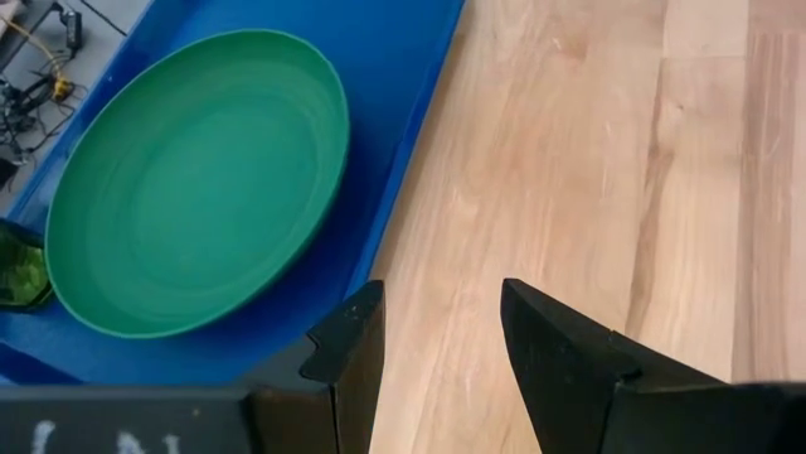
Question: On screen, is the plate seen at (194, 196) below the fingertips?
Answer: No

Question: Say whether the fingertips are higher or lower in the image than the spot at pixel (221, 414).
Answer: Higher

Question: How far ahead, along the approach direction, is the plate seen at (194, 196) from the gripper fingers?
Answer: Roughly 22.4 centimetres

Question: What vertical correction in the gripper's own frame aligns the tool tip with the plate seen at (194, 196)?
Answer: 3.1 centimetres down

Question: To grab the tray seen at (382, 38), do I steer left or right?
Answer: Left

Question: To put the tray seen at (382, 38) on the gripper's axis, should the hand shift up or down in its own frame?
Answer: Up

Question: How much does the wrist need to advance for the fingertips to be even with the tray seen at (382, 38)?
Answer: Roughly 29.5 centimetres

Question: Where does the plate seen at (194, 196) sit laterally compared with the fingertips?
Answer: 18.4 centimetres to the left

